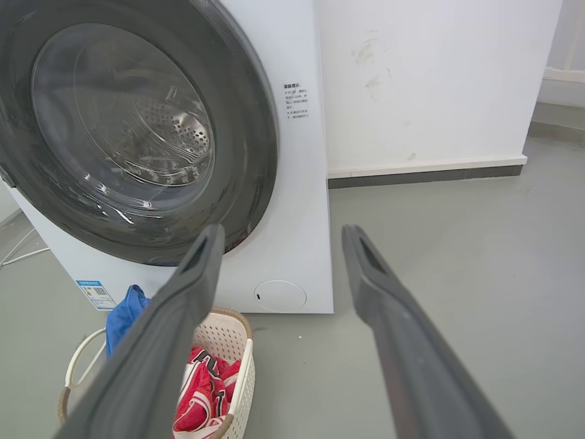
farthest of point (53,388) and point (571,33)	point (571,33)
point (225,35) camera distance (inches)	12.7
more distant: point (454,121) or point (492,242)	point (454,121)
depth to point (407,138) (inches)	40.6
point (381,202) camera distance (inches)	41.8
